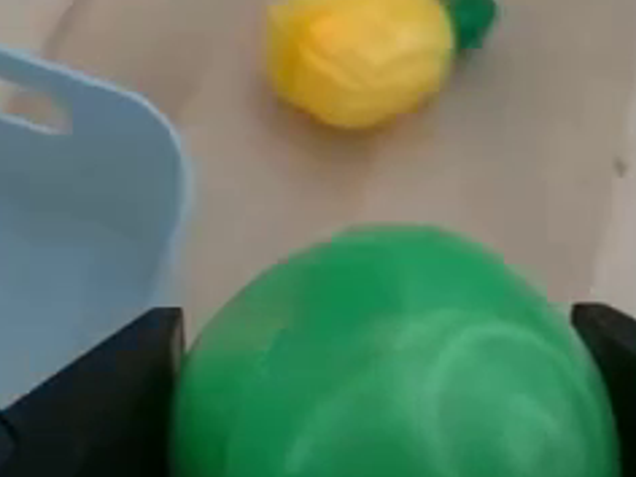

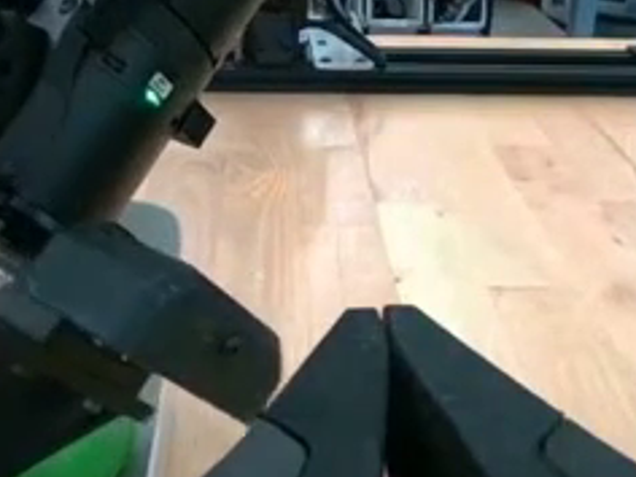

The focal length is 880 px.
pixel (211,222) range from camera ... 0.51 meters.
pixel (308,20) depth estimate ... 0.73 meters.
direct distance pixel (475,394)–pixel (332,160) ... 0.52 meters.
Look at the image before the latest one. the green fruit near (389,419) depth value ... 0.08 meters.
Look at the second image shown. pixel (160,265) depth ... 0.17 meters.
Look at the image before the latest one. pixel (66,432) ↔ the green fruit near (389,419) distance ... 0.03 meters.
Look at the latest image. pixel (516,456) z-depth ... 0.07 meters.
